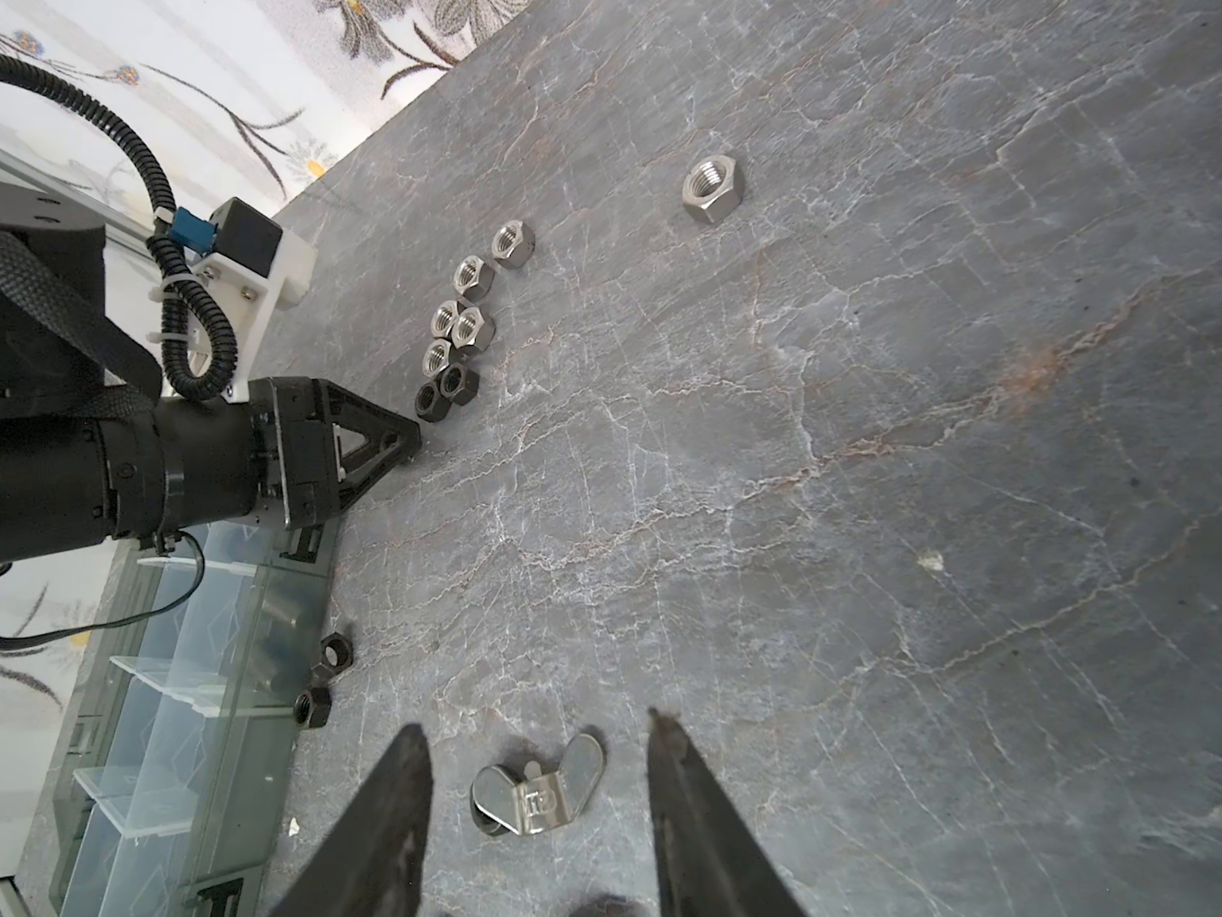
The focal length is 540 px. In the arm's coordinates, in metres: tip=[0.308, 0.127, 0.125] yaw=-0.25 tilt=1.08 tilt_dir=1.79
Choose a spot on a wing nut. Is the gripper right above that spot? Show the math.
Wing nut: pixel (538, 794)
Going straight down, the gripper lands at: (758, 735)
Error right in the picture ≈ -0.078 m
Error up in the picture ≈ -0.019 m
Picture right, in the arm's axes = (cos(yaw), sin(yaw)) = (cos(-0.25), sin(-0.25)) = (0.969, -0.247)
Picture up, in the arm's axes = (-sin(yaw), cos(yaw)) = (0.247, 0.969)
Move = error right × picture right + error up × picture up = -0.078 × (0.969, -0.247) + (-0.019) × (0.247, 0.969) = (-0.080, 0.001) m
Target = tip + move = (0.308, 0.127) + (-0.080, 0.001) = (0.228, 0.128) m
Length of the move = √((-0.080)² + 0.001²) = 0.080 m
Lined up (within 0.02 m)? 0.080 ≥ 0.02, so no
